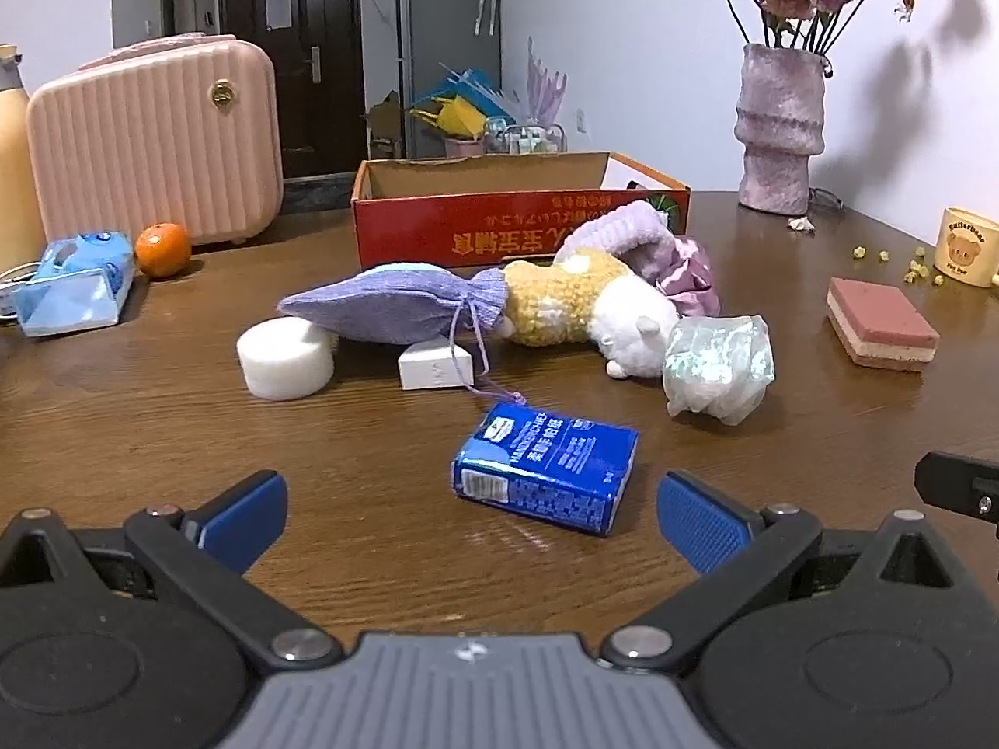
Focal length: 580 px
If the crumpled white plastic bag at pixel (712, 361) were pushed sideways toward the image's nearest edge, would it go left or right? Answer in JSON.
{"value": "right"}
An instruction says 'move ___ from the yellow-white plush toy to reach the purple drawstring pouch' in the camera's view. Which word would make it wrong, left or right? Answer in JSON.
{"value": "right"}
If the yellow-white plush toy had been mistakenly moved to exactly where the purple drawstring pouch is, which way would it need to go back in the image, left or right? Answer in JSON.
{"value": "right"}
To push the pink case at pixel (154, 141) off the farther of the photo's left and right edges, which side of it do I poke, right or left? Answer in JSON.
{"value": "left"}
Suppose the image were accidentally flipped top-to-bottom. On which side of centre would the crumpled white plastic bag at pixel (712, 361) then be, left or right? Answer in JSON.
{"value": "right"}
